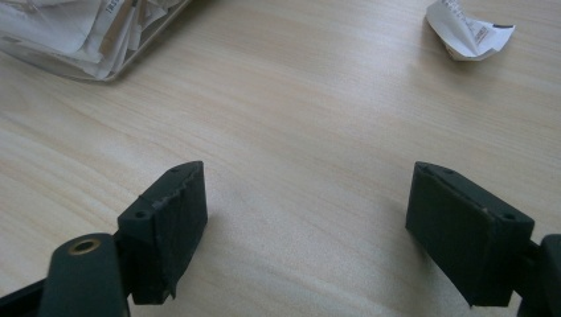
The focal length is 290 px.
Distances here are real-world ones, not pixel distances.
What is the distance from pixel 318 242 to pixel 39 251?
0.096 metres

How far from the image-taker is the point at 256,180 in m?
0.114

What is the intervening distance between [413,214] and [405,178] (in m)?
0.031

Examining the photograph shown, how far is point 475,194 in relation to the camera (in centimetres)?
6.7

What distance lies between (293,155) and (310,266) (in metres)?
0.045

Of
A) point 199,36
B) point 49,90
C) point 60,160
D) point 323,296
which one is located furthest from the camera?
point 199,36

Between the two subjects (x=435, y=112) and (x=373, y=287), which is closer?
(x=373, y=287)

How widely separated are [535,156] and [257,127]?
11.9cm

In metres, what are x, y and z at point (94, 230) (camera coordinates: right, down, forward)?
(-0.066, 0.026, 0.102)

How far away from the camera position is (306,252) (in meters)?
0.098

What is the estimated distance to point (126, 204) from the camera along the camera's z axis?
0.108 meters

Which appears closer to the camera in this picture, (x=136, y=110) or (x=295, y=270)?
(x=295, y=270)

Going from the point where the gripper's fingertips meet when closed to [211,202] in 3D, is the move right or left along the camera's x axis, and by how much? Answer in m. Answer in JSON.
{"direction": "left", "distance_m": 0.035}

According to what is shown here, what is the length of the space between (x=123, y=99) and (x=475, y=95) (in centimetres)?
17.2

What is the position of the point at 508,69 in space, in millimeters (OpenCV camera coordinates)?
(122, -48, 152)

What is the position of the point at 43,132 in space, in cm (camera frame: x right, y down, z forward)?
(-10.5, -1.1, 12.7)

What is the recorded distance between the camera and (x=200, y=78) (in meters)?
0.147

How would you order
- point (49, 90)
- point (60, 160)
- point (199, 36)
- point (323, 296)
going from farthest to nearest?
point (199, 36) → point (49, 90) → point (60, 160) → point (323, 296)

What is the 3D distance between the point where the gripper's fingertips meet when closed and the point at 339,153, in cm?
2.0

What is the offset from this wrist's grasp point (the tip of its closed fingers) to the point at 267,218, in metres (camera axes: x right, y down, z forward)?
(-0.013, 0.015, -0.007)

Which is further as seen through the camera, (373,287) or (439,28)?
(439,28)

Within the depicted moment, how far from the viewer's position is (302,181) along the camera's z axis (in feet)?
0.372

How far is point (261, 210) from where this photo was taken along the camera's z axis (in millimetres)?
107

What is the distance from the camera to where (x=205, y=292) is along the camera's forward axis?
0.299ft

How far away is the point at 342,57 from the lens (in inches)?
6.18

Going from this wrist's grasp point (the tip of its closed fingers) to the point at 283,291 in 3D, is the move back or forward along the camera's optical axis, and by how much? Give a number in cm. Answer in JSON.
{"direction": "back", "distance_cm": 2.1}
